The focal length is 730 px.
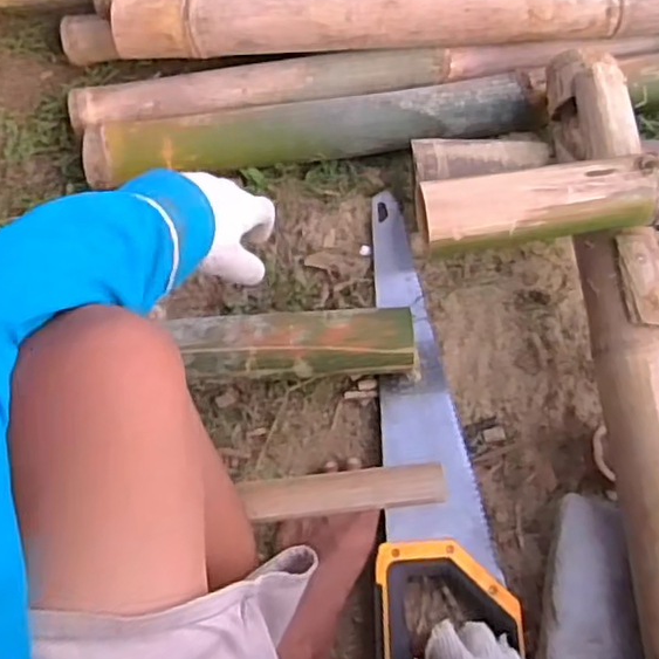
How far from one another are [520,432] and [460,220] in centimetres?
28.3

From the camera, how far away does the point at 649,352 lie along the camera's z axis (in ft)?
2.25

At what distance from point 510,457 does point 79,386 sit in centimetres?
56.0

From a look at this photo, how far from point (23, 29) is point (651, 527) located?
1.11 meters

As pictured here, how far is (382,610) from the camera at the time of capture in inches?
30.35

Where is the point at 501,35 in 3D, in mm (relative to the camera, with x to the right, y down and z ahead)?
(235, -400, 931)

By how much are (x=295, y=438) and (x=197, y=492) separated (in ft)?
1.40

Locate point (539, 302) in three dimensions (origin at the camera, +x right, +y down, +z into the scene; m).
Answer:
(0.256, -0.034, 0.878)

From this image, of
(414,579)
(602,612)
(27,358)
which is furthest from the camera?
(414,579)

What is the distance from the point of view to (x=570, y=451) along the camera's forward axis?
829 mm

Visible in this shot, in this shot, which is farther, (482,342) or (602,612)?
(482,342)

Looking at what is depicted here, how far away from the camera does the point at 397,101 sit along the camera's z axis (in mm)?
938

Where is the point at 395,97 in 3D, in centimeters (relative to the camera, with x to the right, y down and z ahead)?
(8.8, -31.0, 94.1)

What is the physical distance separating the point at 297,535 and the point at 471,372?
0.846 ft

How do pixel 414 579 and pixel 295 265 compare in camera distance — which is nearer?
pixel 414 579

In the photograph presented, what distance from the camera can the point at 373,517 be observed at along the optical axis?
2.639 feet

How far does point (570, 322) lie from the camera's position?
2.820 feet

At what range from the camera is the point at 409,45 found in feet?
3.08

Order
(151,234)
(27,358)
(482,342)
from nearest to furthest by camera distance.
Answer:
(27,358)
(151,234)
(482,342)

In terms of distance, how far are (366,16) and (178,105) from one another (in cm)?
28.1

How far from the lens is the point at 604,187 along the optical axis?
0.68 meters

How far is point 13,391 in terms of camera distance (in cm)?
39.2

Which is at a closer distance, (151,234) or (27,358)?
(27,358)
